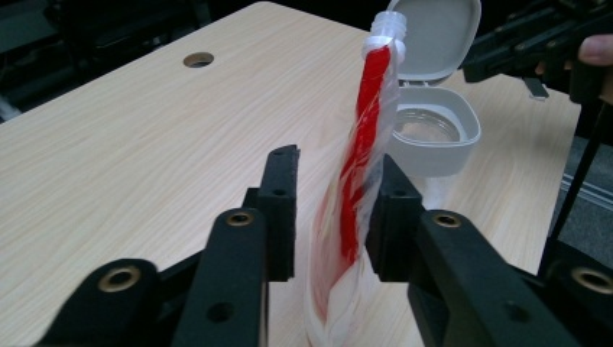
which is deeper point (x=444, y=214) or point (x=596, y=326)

Point (x=444, y=214)

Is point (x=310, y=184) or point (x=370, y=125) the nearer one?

Point (x=370, y=125)

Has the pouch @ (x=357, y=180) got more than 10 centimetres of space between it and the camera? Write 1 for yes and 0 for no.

0

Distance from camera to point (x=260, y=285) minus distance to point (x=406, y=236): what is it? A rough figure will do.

-3 centimetres

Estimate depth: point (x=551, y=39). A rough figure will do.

27 centimetres

